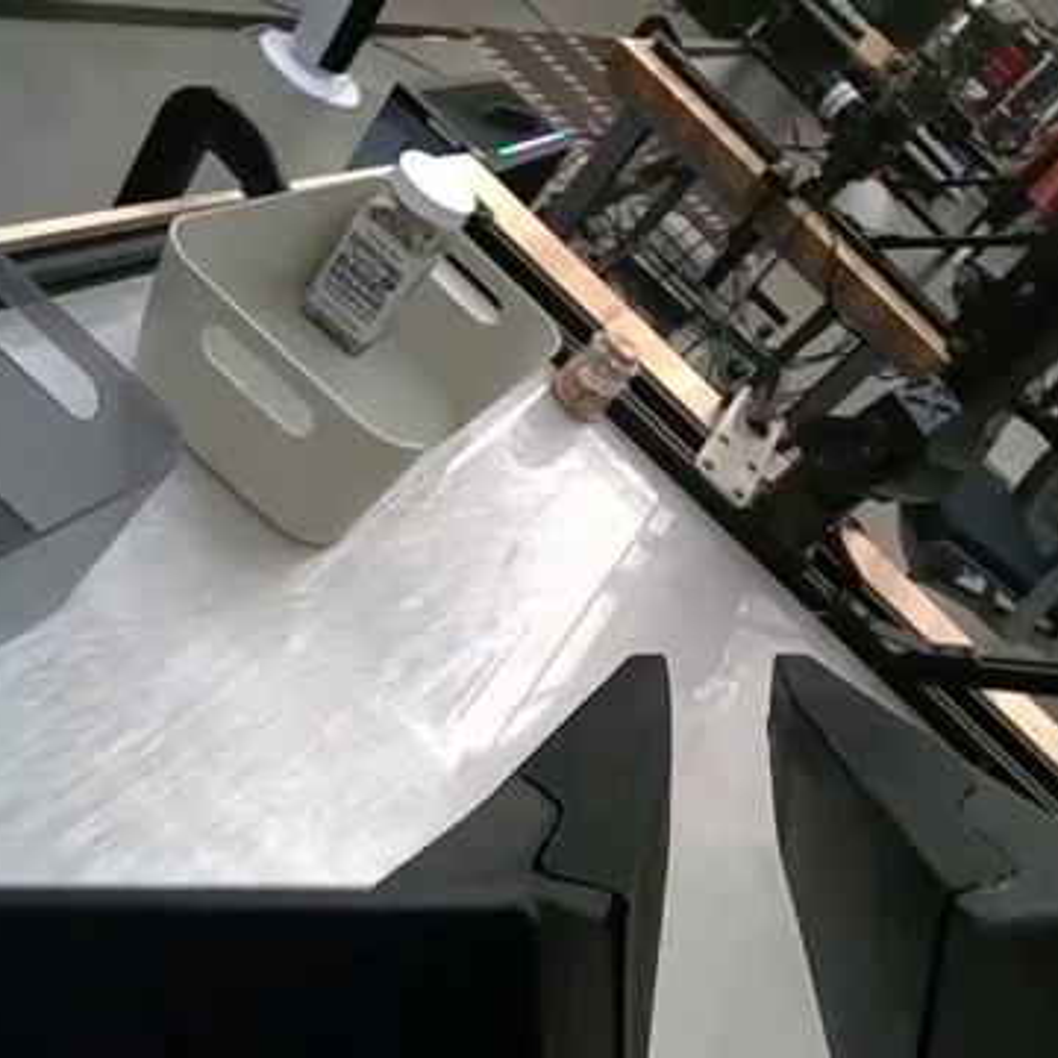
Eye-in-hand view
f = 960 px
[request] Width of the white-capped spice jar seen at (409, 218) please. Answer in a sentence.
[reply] From the image, the width of the white-capped spice jar seen at (409, 218) is estimated at 4.7 centimetres.
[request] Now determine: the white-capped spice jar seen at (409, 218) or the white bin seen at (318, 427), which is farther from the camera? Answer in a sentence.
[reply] Depth comparison of the white-capped spice jar seen at (409, 218) and the white bin seen at (318, 427): the farther is the white-capped spice jar.
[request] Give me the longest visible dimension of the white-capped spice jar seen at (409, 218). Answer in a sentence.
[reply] The real-world length of the white-capped spice jar seen at (409, 218) comes to approximately 11.4 centimetres.
